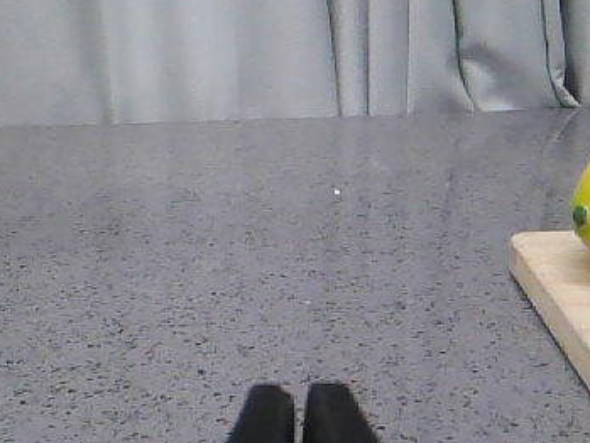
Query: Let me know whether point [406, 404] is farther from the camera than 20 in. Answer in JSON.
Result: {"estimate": false}
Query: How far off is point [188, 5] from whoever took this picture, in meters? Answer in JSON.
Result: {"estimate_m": 0.681}
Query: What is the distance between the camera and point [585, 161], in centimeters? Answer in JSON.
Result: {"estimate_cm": 56.8}
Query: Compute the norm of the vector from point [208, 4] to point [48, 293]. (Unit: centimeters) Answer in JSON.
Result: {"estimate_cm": 35.8}
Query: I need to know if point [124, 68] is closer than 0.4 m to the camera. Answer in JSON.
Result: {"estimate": false}
